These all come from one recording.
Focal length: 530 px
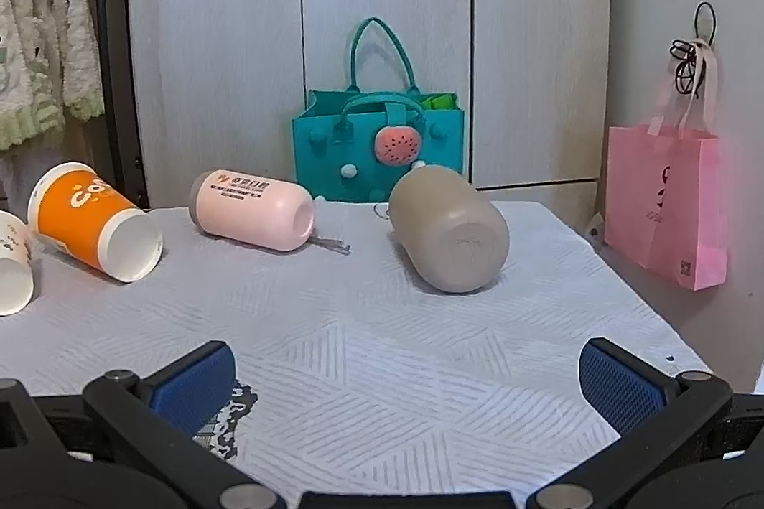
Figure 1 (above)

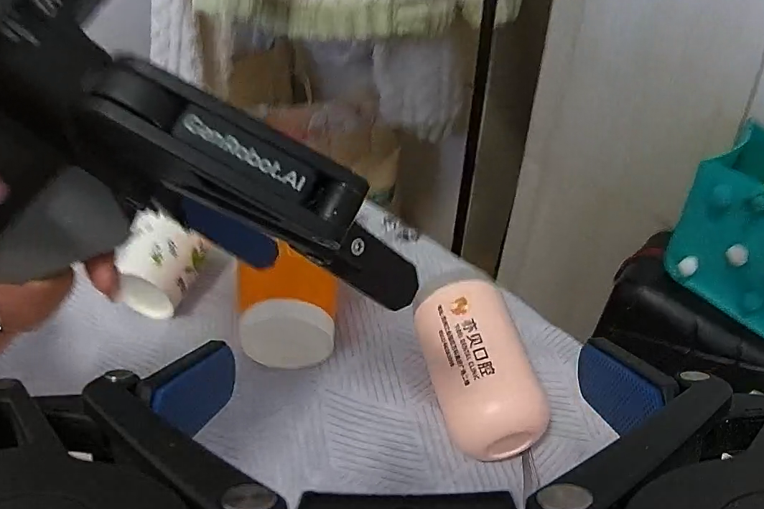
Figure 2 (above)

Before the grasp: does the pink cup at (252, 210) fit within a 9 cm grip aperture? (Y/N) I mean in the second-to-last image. Y.
